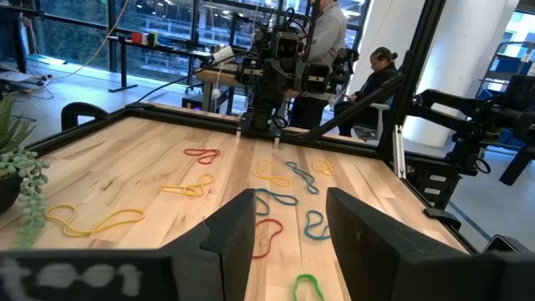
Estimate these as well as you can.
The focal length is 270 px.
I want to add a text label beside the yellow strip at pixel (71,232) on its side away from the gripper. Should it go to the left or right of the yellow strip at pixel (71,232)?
left
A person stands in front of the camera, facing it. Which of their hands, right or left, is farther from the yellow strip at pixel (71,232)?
left
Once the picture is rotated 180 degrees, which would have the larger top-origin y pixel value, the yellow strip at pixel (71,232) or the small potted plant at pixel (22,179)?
the small potted plant
